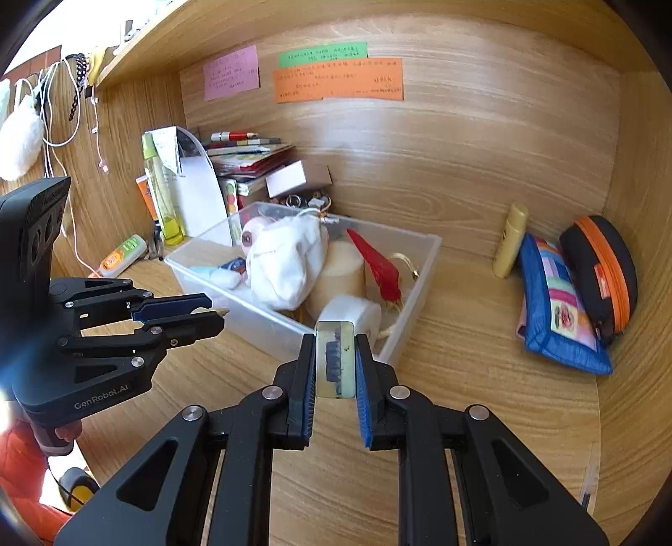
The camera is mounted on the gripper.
Query: Given the spot at [296, 433] and the wooden bench located at [462, 378], return the one closer to the camera.
Result: the spot at [296, 433]
Query: Given the orange-and-green tube located at [122, 256] and the tan cylinder located at [338, 273], return the one closer to the camera.
Result: the tan cylinder
Query: Given the curved white paper sheet located at [195, 198] and the small yellow tube located at [510, 242], return the one closer to the camera.
Result: the small yellow tube
